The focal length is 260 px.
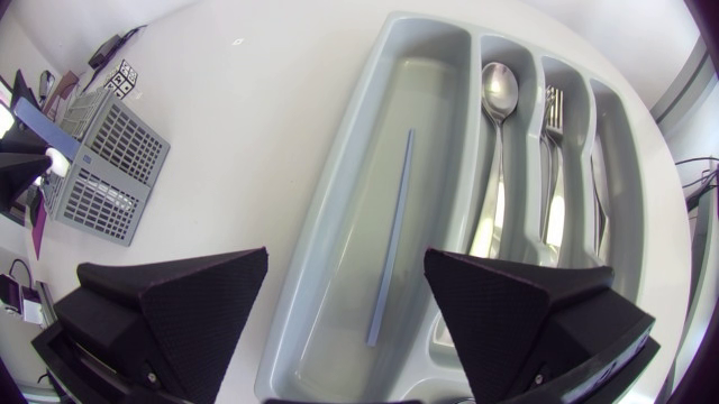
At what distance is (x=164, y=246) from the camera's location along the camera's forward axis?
0.213m

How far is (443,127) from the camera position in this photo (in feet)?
0.704

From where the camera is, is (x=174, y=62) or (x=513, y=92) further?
(x=174, y=62)

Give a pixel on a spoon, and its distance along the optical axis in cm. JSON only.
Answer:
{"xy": [498, 91], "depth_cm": 20.0}

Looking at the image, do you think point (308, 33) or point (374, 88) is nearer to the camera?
point (374, 88)

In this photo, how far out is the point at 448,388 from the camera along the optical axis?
0.436 feet

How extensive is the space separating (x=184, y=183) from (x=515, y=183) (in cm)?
32.2

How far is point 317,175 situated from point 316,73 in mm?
131

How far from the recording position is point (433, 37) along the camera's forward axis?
21.4 centimetres

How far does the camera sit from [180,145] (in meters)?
0.263

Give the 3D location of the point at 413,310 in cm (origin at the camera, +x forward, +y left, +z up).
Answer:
(14.8, -4.2, -7.8)

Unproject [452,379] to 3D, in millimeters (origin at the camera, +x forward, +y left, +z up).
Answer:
(109, -60, -111)

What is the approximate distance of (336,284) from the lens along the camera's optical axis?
178 mm

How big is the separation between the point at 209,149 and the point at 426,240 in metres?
0.236

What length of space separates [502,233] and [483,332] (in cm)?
13.2

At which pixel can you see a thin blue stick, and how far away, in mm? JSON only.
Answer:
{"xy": [393, 238], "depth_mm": 186}

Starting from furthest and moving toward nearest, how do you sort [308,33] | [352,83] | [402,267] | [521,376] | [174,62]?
[174,62]
[308,33]
[352,83]
[402,267]
[521,376]

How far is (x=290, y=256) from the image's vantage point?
0.194 m

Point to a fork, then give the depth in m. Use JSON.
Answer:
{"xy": [553, 112], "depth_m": 0.191}

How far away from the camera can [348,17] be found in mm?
311
